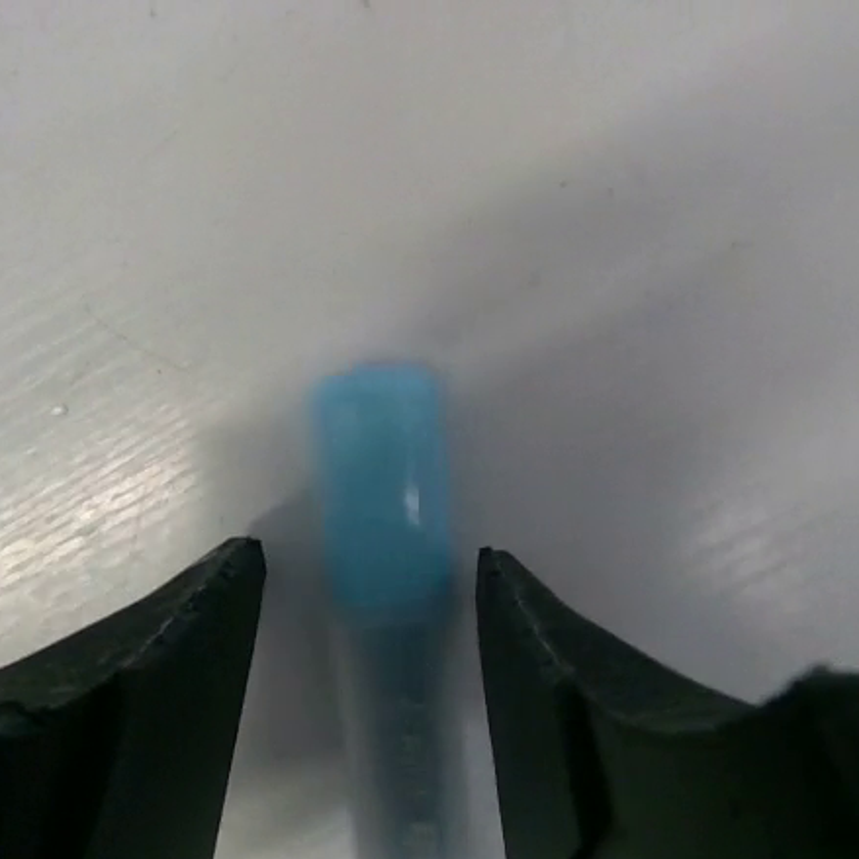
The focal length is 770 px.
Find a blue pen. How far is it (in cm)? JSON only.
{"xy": [380, 441], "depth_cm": 14.8}
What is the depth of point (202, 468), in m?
0.148
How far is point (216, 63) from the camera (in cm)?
14.2
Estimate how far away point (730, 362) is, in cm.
15.5
